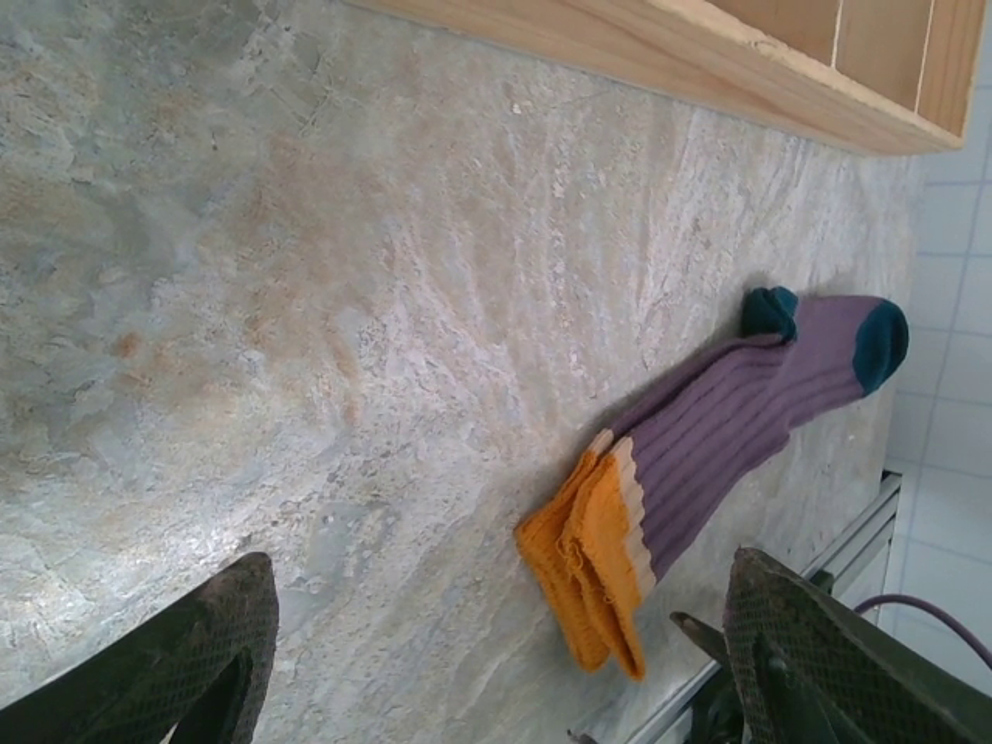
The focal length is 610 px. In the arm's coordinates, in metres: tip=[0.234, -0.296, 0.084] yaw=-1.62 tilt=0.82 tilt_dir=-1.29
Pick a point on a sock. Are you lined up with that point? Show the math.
Sock: at (667, 473)
Spot straight below the gripper: (279, 458)
Error right in the image ~ 0.165 m
Error up in the image ~ -0.051 m
Image right, in the arm's axes = (cos(yaw), sin(yaw)) = (cos(-1.62), sin(-1.62)) = (-0.049, -0.999)
Image up, in the arm's axes = (-sin(yaw), cos(yaw)) = (0.999, -0.049)
Move = error right * image right + error up * image up = 0.165 * (-0.049, -0.999) + (-0.051) * (0.999, -0.049) = (-0.059, -0.162) m
Target = tip + move = (0.234, -0.296) + (-0.059, -0.162) = (0.175, -0.458) m
Distance to move = sqrt((-0.059)**2 + (-0.162)**2) = 0.172 m
Lined up (within 0.02 m)? 0.172 >= 0.02, so no
